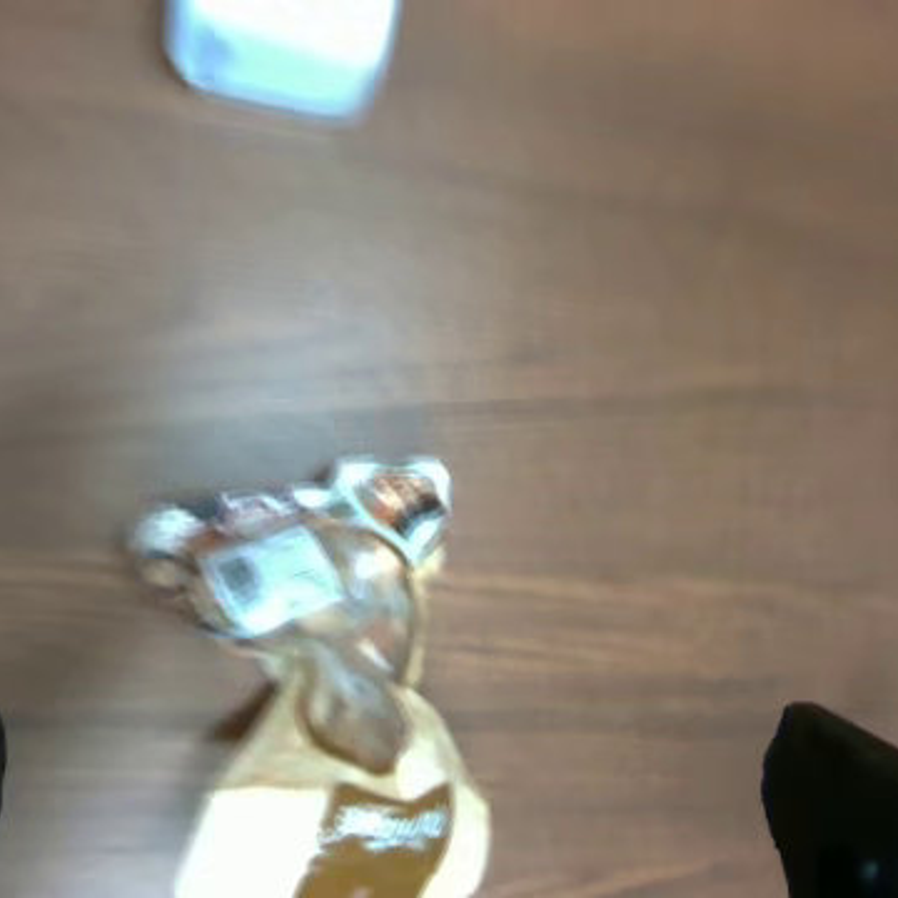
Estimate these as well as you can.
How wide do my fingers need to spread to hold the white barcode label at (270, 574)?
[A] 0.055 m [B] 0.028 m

A

